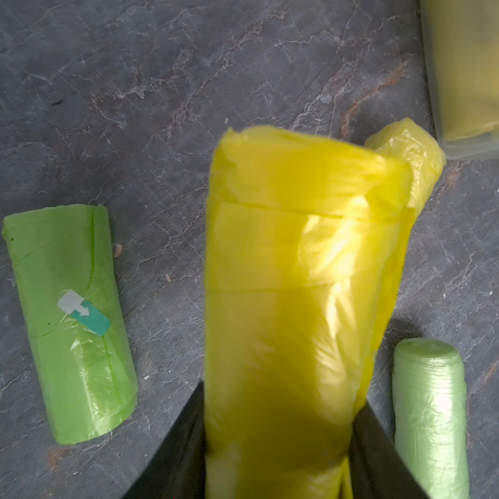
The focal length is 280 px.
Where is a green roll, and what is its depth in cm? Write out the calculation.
Pixel: (58, 240)
Endpoints: (52, 207), (95, 437)
Apparent size = √((95 − 52)² + (437 − 207)²) = 234 px
Real size ≈ 12.4 cm
Depth = focal length × real size / apparent size = 280 × 12.4 / 234 = 14.8 cm
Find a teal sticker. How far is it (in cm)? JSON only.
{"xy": [72, 304], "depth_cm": 15.6}
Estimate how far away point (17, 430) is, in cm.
19.1
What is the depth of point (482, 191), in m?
0.27
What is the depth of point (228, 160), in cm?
6.1
